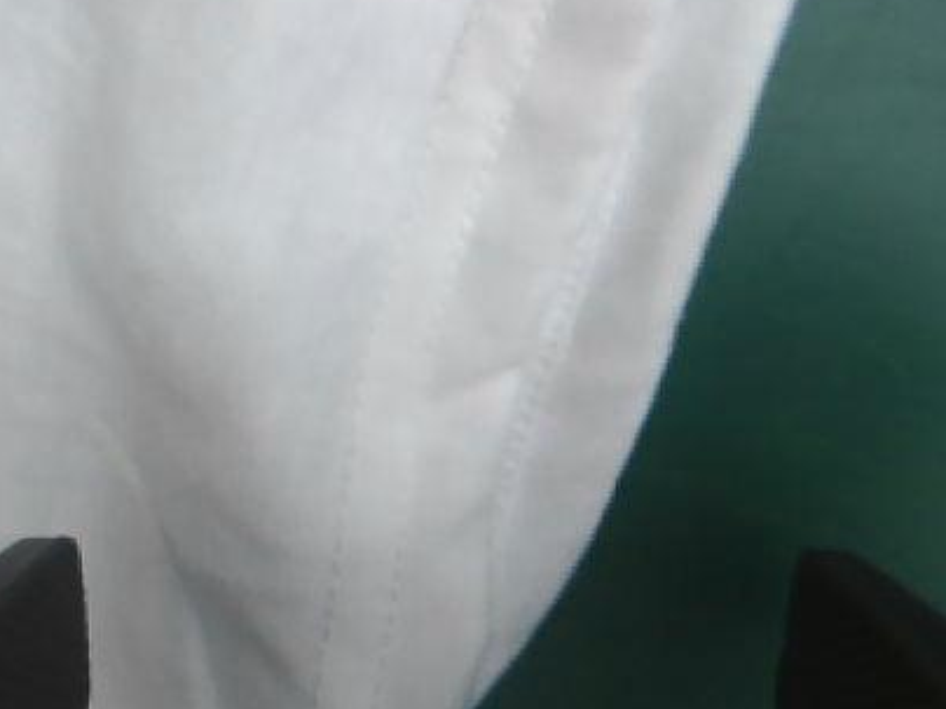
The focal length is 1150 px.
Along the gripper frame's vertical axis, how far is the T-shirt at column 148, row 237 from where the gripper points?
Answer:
up by 3.7 centimetres
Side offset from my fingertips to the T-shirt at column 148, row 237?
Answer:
left by 3.2 centimetres
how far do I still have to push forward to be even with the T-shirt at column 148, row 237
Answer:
around 2.1 centimetres
